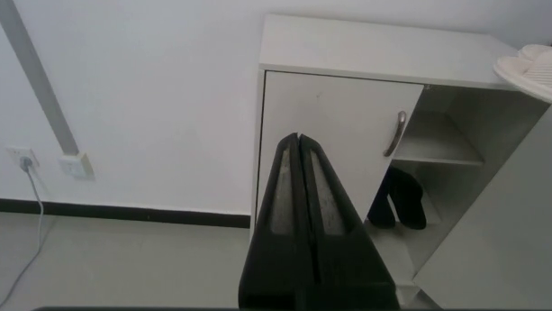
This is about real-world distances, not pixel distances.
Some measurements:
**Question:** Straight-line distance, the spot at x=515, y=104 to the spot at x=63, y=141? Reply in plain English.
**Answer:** The distance from the spot at x=515, y=104 to the spot at x=63, y=141 is 67.9cm.

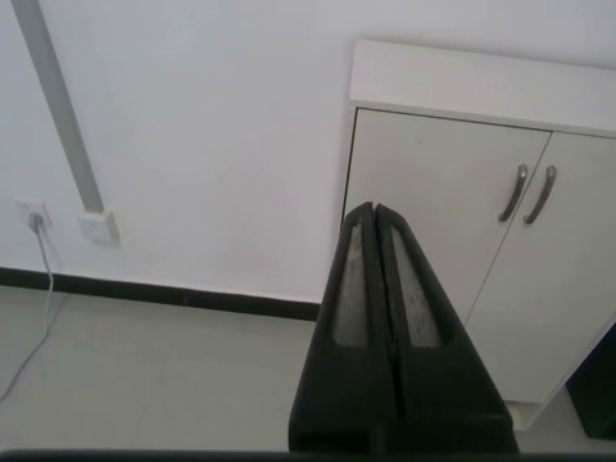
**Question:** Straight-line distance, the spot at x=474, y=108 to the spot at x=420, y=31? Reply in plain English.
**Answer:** The distance from the spot at x=474, y=108 to the spot at x=420, y=31 is 16.8cm.

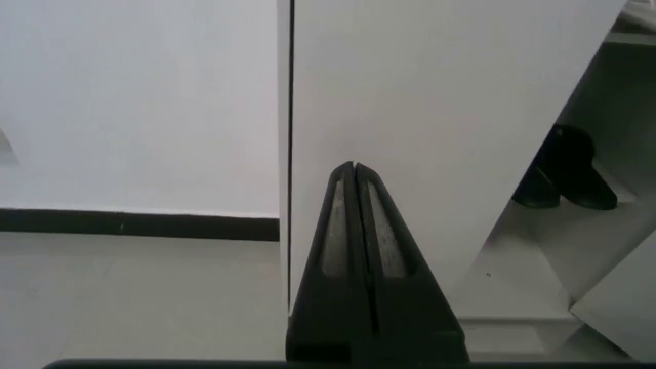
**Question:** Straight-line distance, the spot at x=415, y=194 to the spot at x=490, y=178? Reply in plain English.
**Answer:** The distance from the spot at x=415, y=194 to the spot at x=490, y=178 is 4.2cm.

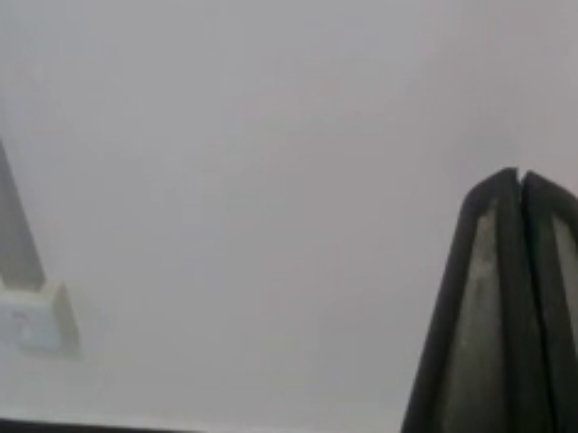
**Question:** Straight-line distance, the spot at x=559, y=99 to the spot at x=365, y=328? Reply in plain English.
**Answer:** The distance from the spot at x=559, y=99 to the spot at x=365, y=328 is 20.6cm.

